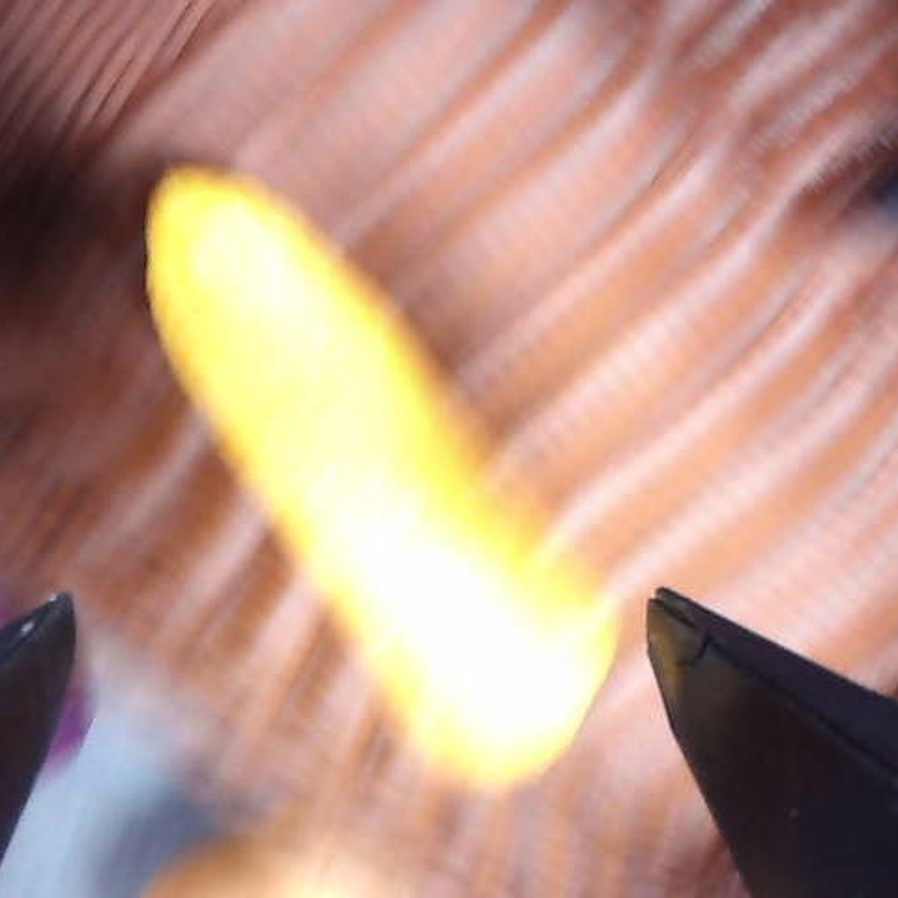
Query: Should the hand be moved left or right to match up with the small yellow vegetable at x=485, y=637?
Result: Right, as far as I can tell.
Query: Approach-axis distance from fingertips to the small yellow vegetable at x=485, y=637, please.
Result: Looks like 0.088 meters.
